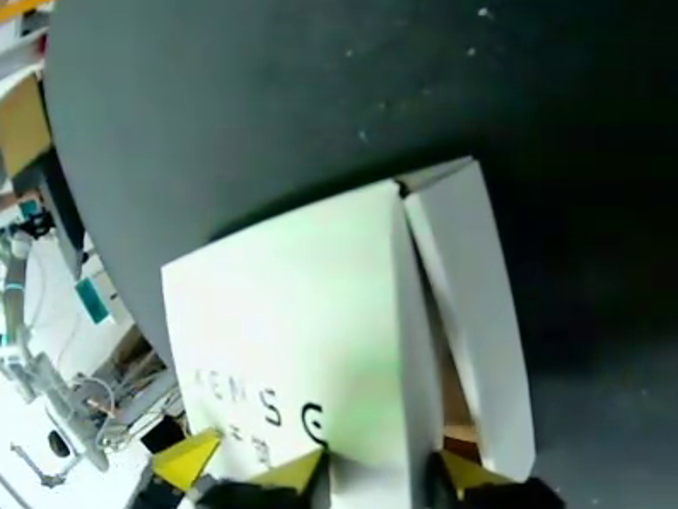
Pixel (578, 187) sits 82 millimeters from the camera.
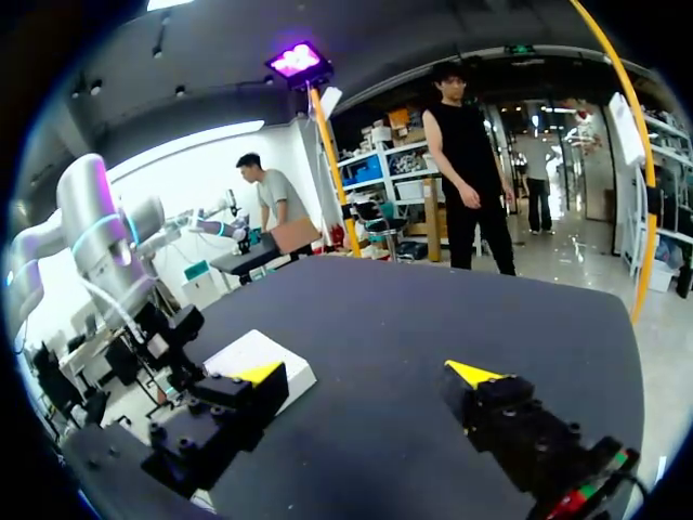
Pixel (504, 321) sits 341 millimeters from the camera.
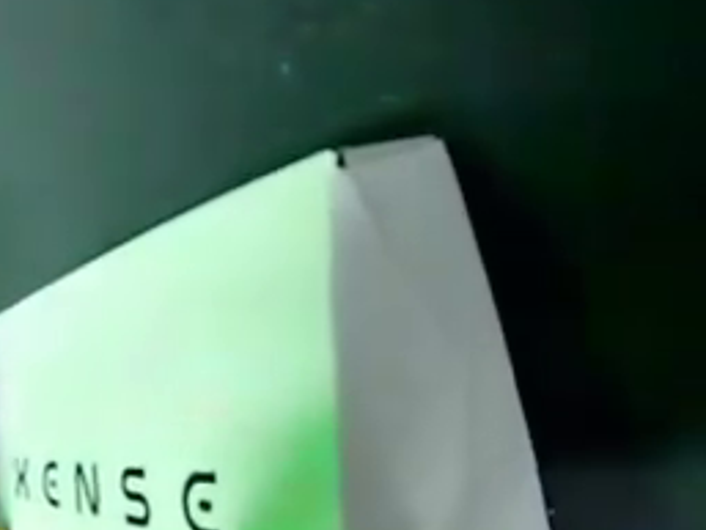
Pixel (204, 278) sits 115 millimeters from the camera.
